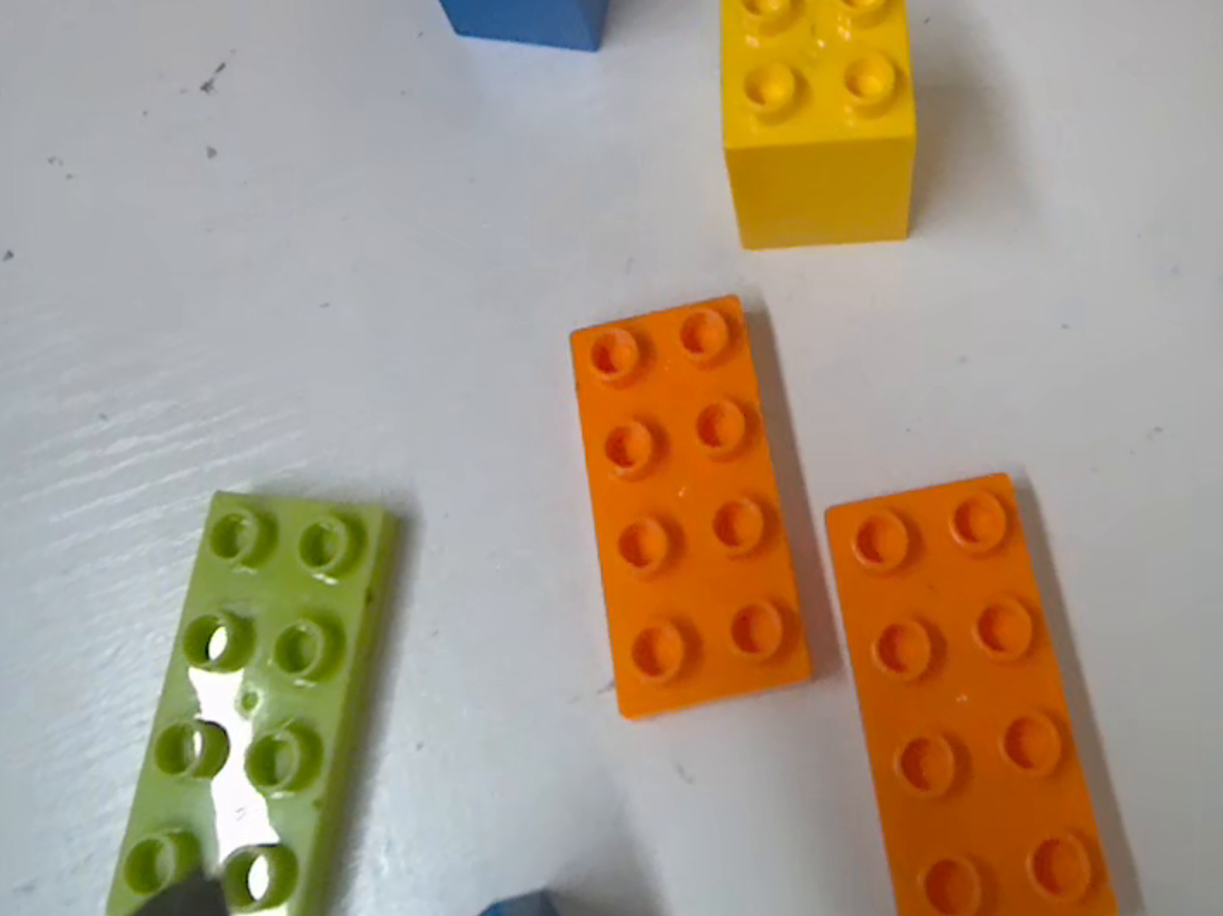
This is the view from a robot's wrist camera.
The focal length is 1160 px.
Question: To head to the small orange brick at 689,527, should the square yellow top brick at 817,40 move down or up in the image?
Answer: down

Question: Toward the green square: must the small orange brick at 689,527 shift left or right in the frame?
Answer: left

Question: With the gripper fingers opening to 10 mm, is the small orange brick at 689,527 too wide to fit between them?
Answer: yes

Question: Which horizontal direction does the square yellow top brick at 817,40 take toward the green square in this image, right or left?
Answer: left

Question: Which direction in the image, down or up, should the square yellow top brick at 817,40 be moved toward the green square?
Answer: down

